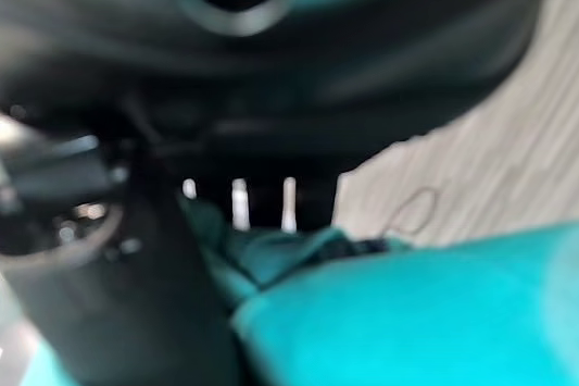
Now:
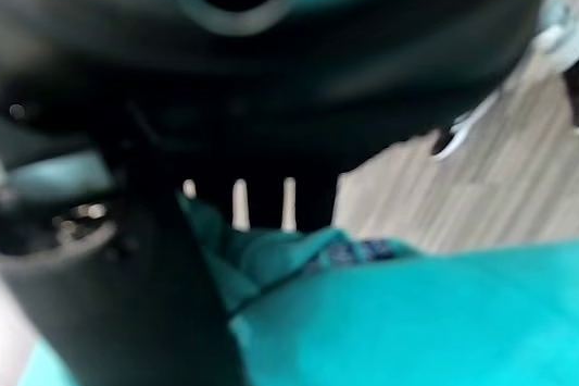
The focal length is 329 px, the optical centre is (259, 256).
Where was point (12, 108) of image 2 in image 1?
on the gripper
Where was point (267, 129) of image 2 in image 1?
on the gripper
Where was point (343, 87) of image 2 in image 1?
on the gripper
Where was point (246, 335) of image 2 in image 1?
moved
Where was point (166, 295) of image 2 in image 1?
on the gripper
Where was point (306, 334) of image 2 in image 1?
moved
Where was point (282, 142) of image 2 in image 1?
on the gripper
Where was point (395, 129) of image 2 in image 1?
on the gripper
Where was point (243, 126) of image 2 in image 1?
on the gripper
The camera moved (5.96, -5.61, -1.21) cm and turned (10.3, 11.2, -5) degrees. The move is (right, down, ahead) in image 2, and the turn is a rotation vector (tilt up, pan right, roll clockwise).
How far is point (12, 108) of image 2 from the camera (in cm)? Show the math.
Match in image 1: it moves with the camera, so can't triangulate
Depth by eye ≈ 5.2 cm
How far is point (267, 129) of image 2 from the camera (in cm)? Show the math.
Match in image 1: it moves with the camera, so can't triangulate
Depth by eye ≈ 6.3 cm
